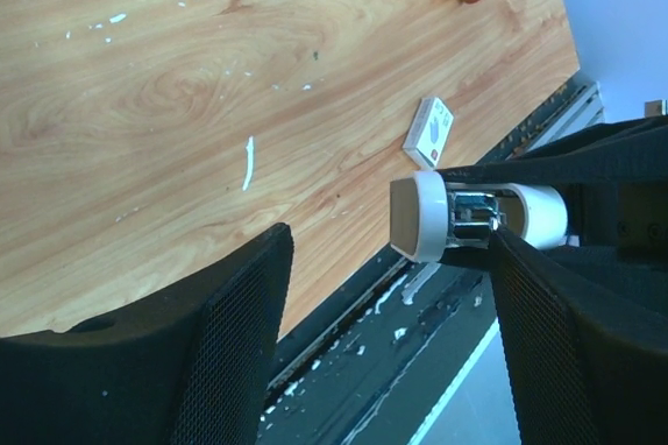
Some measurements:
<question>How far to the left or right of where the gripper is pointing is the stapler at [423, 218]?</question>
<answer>0.010 m to the right or so.</answer>
